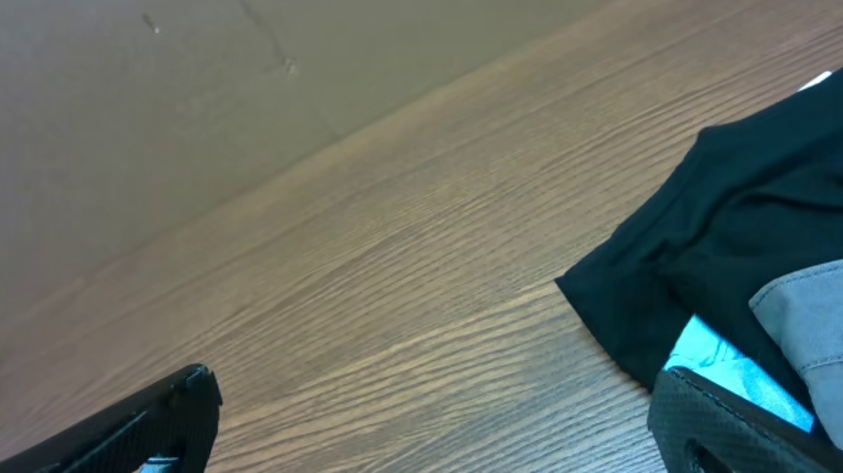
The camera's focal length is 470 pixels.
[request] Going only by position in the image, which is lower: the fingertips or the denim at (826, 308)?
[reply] The fingertips.
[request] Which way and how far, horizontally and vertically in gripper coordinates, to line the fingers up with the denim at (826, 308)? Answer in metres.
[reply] 0.152 metres to the right; 0.035 metres down.
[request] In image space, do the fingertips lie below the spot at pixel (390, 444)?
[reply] No.
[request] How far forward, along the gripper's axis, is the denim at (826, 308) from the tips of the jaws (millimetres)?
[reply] Approx. 78 millimetres.
